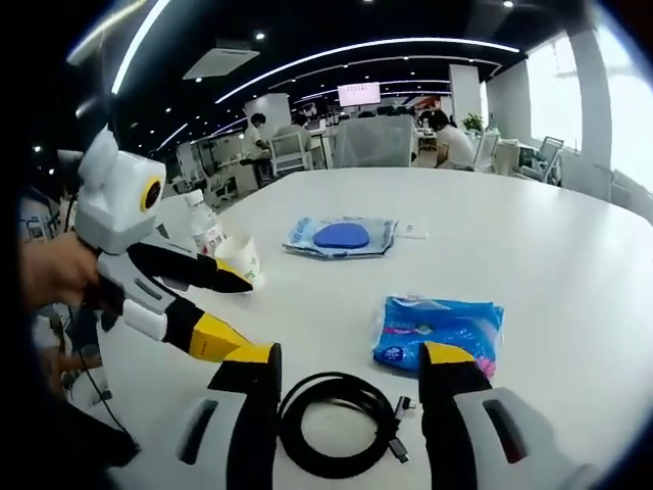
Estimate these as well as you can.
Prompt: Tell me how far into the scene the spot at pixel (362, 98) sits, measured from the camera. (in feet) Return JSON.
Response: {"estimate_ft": 8.3}

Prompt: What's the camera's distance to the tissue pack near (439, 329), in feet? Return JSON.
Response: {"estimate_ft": 0.7}

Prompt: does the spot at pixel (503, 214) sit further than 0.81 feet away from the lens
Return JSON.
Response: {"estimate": true}

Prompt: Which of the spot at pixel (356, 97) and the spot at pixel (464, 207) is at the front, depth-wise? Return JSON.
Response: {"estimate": "spot at pixel (464, 207)"}

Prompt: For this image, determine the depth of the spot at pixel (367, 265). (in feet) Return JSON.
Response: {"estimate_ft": 1.2}

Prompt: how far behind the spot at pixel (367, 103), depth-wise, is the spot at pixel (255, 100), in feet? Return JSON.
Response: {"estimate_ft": 5.3}

